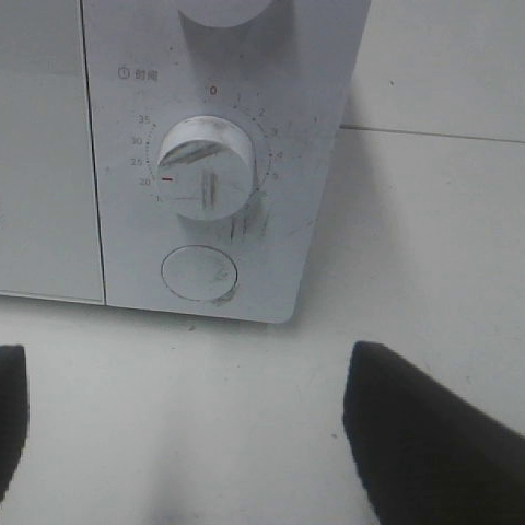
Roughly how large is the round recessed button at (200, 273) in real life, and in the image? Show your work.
Real span: about 3.5 cm
Endpoints: (162, 273), (236, 273)
Apparent span = 236 - 162 = 74 px
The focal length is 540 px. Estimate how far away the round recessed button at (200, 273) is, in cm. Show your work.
Distance from the camera = focal length * real span / apparent span = 540 * 3.5 / 74 = 25.5 cm
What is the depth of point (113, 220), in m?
0.239
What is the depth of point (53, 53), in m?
0.195
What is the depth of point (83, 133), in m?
0.214
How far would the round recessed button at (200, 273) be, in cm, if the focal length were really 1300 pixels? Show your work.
Distance from the camera = focal length * real span / apparent span = 1300 * 3.5 / 74 = 61.5 cm
